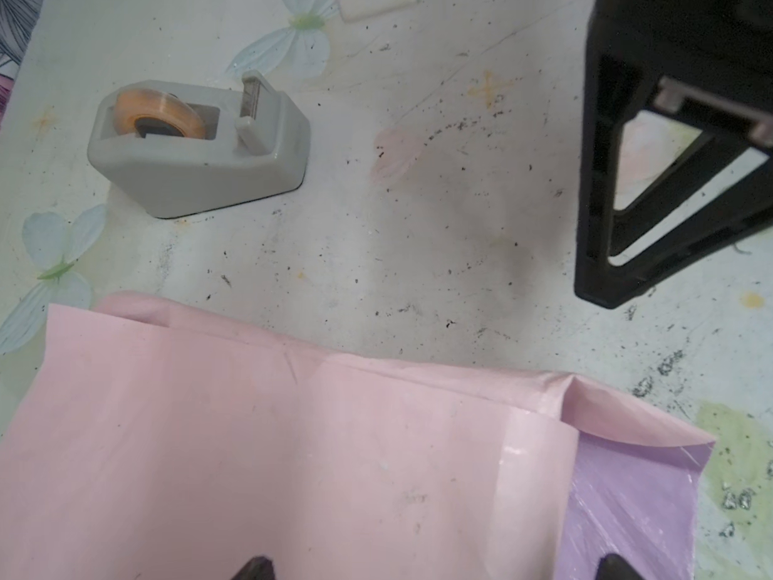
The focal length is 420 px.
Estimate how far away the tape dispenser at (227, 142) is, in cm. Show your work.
Actual span ~ 12.5 cm
Edges: (88, 155), (309, 136)
Span in the image = sqrt((309 - 88)**2 + (155 - 136)**2) = 222 px
Depth = focal length * actual span / span in the image = 420 * 12.5 / 222 = 23.6 cm
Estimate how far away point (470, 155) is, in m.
0.239
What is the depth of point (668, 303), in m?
0.192
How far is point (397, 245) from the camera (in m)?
0.235
